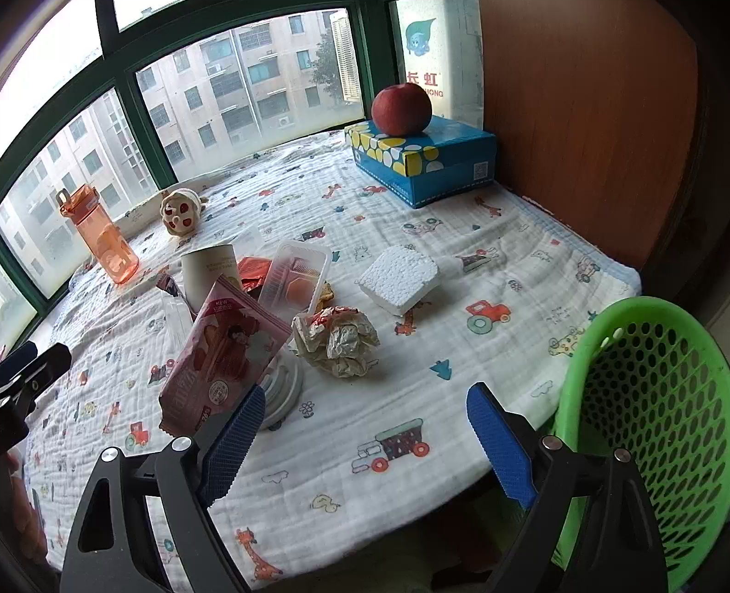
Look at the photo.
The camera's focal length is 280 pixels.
closer: the point at (284,250) or the point at (510,171): point at (284,250)
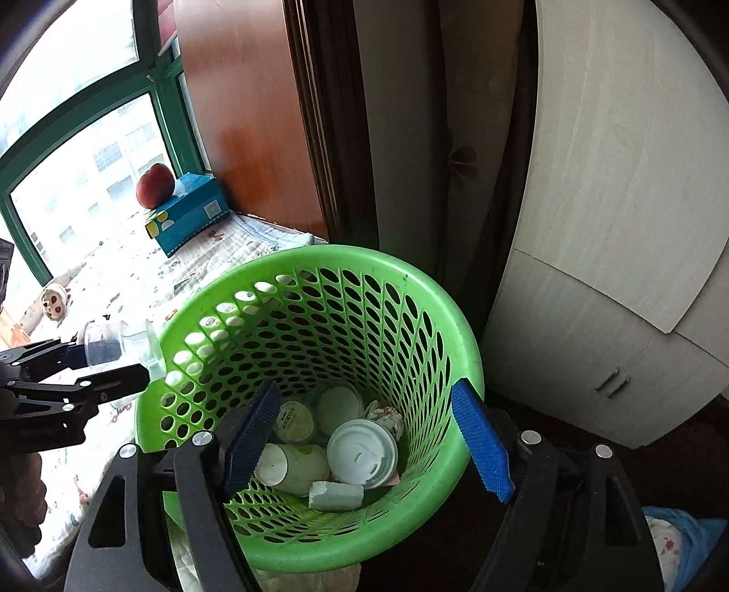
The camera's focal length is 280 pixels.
closer: the point at (540,329) or the point at (290,84): point at (290,84)
